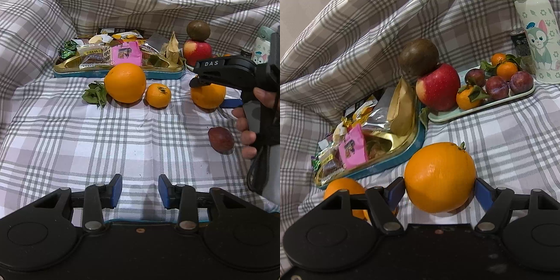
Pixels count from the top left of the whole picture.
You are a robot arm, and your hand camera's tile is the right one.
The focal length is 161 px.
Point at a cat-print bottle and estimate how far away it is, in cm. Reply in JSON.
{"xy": [542, 40], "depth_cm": 17.1}
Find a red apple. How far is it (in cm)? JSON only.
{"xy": [438, 87], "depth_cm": 23.1}
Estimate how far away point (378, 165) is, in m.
0.23
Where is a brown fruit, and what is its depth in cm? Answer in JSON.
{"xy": [418, 56], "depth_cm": 21.0}
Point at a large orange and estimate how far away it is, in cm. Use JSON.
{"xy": [439, 178], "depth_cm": 11.6}
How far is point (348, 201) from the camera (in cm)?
7.1
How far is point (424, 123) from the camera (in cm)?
25.5
